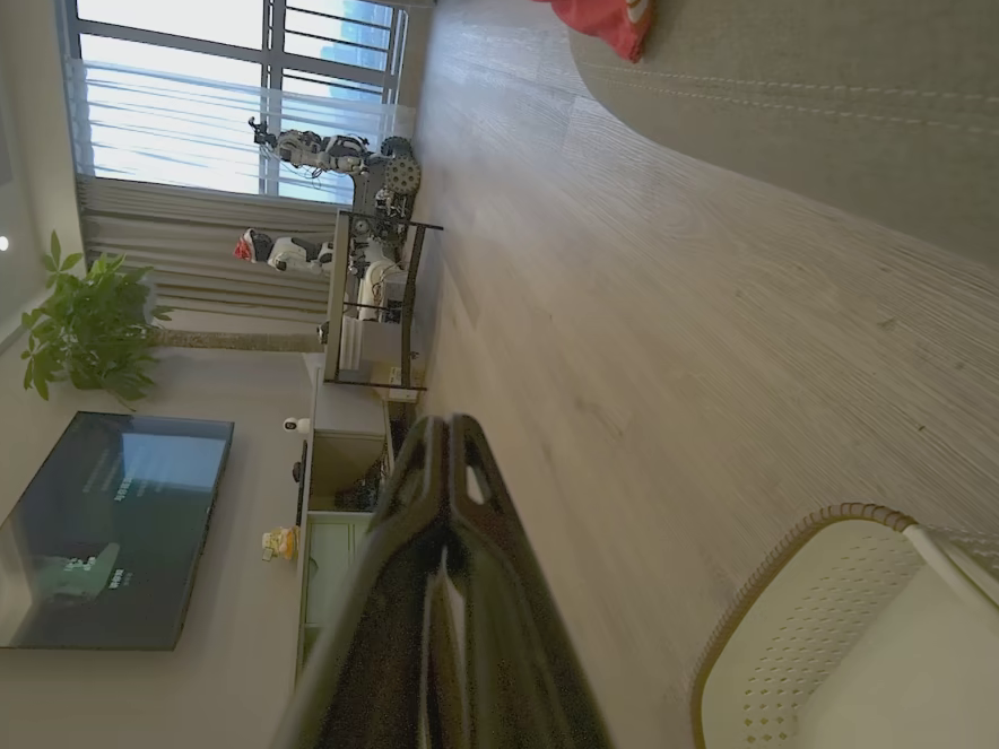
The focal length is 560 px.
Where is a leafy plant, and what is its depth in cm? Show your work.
Position in the image: (94, 332)
Edges: (75, 386), (120, 256)
Size in the image = sqrt((120 - 75)^2 + (386 - 256)^2) = 138 px
Actual size ≈ 80.6 cm
Distance = focal length * actual size / size in the image = 560 * 80.6 / 138 = 327.1 cm
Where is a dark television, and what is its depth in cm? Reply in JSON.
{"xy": [78, 583], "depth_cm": 212.5}
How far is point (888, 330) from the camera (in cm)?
50.5
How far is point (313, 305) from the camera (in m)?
3.844
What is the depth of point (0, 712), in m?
1.774
